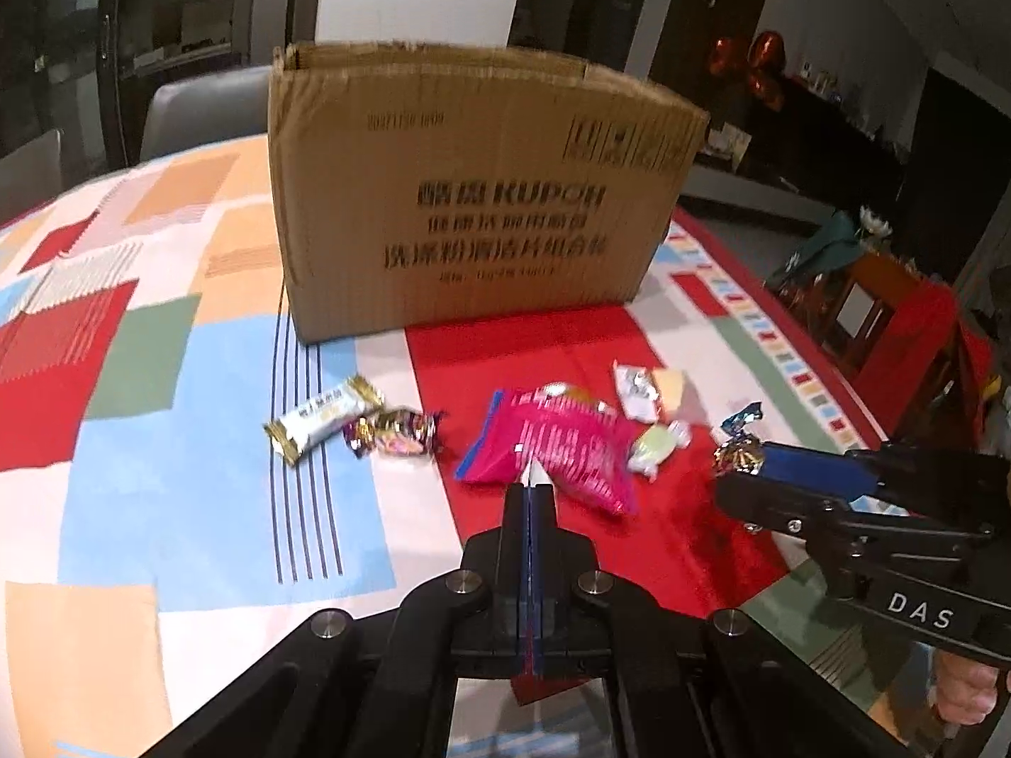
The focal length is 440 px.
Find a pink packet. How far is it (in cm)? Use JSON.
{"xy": [562, 450], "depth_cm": 18.0}
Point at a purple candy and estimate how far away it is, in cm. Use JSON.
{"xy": [395, 436], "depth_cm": 18.3}
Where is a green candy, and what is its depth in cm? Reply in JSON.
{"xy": [658, 447], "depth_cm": 21.5}
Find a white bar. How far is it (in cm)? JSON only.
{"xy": [321, 419], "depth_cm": 18.6}
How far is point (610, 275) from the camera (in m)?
0.279
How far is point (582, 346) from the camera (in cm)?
27.0
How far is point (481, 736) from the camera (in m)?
0.120
